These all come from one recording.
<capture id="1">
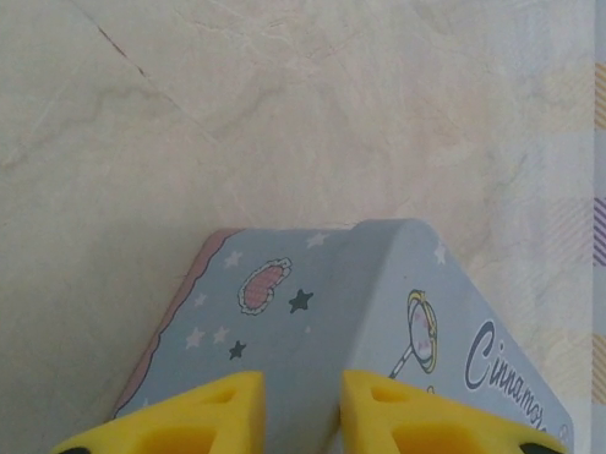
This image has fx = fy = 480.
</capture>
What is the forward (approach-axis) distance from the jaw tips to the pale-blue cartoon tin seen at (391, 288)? about 0.015 m
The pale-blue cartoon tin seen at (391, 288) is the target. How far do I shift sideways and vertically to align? right 0.019 m, up 0.015 m
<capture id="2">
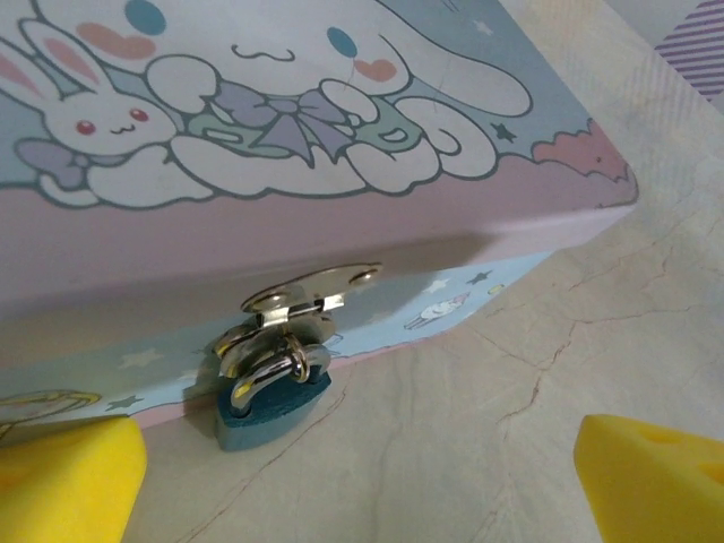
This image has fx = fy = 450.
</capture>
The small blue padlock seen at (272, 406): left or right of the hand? left
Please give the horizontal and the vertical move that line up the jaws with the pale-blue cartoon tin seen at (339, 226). left 0.003 m, up 0.050 m
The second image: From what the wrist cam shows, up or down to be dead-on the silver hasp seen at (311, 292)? up
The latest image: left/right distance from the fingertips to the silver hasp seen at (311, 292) left 0.008 m
